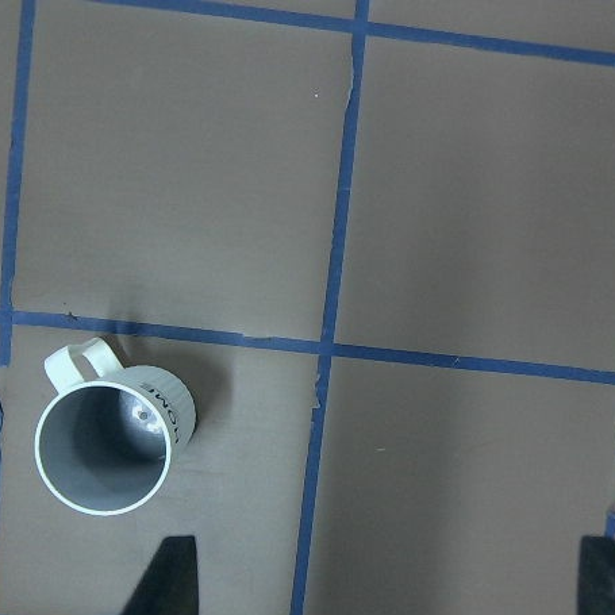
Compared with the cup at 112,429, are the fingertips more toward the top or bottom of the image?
Bottom.
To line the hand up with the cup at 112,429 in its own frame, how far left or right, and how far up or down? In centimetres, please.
17.9 cm left; 5.2 cm down.
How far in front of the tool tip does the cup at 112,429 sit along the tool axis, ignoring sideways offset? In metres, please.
0.305 m.
